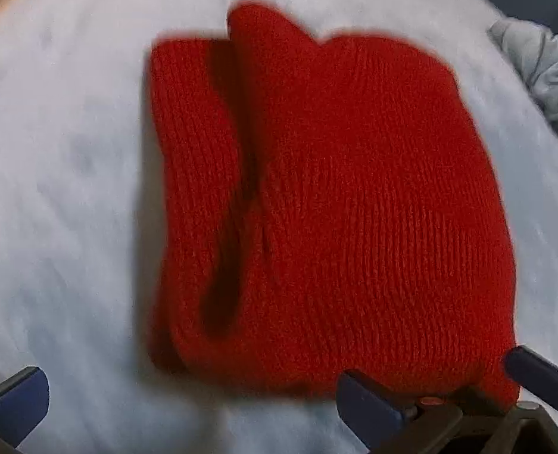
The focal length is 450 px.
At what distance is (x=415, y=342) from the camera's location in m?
0.21

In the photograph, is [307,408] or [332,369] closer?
[332,369]

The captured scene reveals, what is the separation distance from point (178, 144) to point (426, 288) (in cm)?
15.5

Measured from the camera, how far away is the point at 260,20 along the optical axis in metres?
0.29

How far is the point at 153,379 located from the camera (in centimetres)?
19.9

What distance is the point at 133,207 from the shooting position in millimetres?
243

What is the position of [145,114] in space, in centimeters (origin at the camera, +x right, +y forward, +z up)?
(-8.8, 28.4, 7.8)

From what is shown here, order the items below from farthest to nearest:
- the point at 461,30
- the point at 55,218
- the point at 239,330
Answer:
the point at 461,30, the point at 55,218, the point at 239,330

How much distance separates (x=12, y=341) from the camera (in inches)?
6.83

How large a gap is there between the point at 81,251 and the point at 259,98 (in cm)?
13.2

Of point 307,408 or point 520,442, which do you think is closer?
point 520,442

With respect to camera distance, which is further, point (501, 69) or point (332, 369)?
point (501, 69)

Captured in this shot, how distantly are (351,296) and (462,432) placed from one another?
11.8 cm

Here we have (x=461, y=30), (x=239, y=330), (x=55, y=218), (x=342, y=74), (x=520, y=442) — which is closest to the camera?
(x=520, y=442)

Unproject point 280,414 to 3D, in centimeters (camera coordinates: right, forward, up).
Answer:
(0.3, 22.2, -10.0)

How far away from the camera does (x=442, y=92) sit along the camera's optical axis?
0.33m

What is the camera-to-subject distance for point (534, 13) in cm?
117.2

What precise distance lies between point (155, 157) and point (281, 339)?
0.14 metres

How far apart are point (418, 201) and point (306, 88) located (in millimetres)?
94

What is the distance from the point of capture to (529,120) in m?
0.76

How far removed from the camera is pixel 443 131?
298mm

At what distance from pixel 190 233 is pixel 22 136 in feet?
0.43

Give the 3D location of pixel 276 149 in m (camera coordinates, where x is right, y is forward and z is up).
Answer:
(-0.001, 0.228, 0.040)
